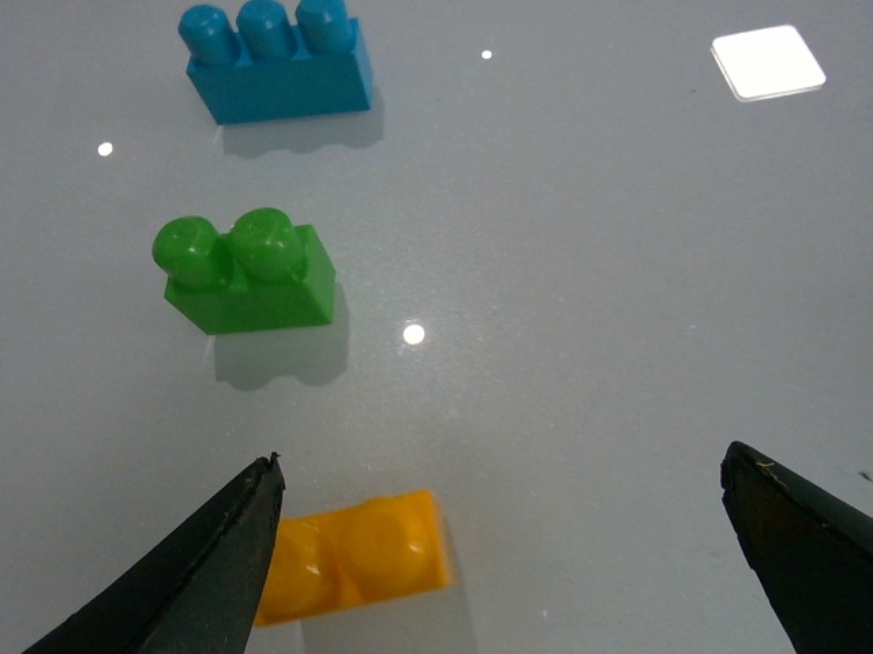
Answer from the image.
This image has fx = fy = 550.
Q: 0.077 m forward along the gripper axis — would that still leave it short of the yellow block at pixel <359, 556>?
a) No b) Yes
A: a
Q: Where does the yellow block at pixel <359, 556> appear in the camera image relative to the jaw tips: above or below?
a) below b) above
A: a
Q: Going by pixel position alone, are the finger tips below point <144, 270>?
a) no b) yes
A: b
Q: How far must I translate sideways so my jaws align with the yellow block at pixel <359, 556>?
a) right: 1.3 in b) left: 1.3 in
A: b
